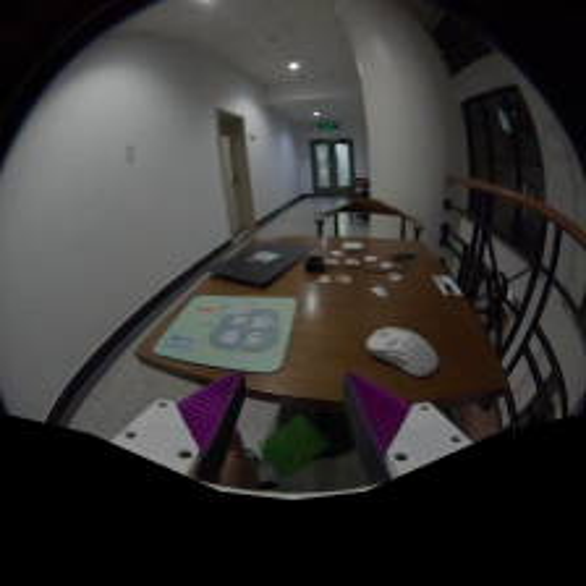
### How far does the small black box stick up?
Roughly 29 millimeters.

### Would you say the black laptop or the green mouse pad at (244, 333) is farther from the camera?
The black laptop.

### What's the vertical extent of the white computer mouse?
Roughly 41 millimeters.

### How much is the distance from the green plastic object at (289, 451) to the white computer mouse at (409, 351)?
Roughly 817 millimeters.

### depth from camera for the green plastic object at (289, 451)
Roughly 816 millimeters.

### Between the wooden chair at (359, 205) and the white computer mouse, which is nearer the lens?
The white computer mouse.

